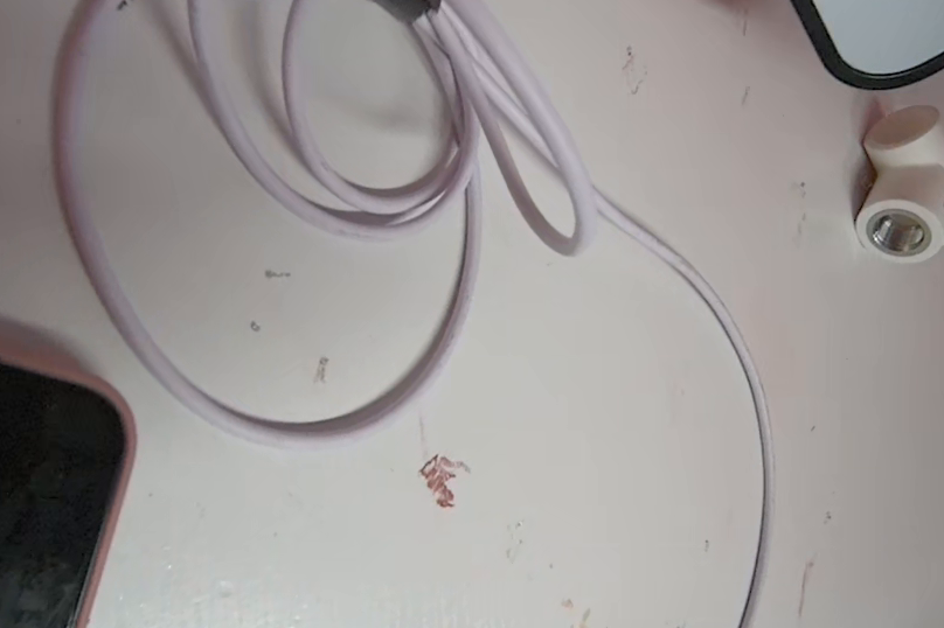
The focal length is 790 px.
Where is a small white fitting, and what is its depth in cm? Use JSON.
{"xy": [918, 210], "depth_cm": 38.0}
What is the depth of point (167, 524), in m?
0.172
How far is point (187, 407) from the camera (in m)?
0.175
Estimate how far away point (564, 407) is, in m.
0.256
